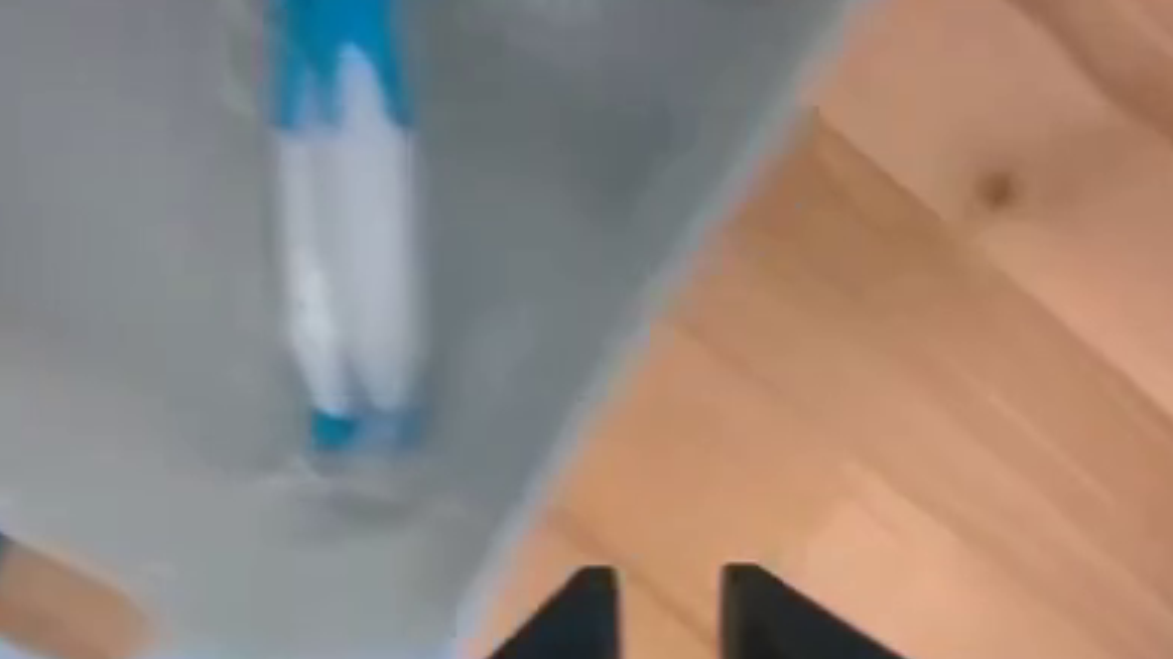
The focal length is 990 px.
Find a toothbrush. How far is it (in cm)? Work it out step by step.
Location: (343, 113)
Edges: (273, 186), (415, 175)
Apparent size = sqrt((415 - 273)^2 + (186 - 175)^2) = 142 px
Actual size ≈ 2.5 cm
Depth = focal length * actual size / apparent size = 990 * 2.5 / 142 = 17.4 cm
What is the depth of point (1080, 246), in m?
0.17
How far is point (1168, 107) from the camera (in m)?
0.16
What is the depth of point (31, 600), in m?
0.21
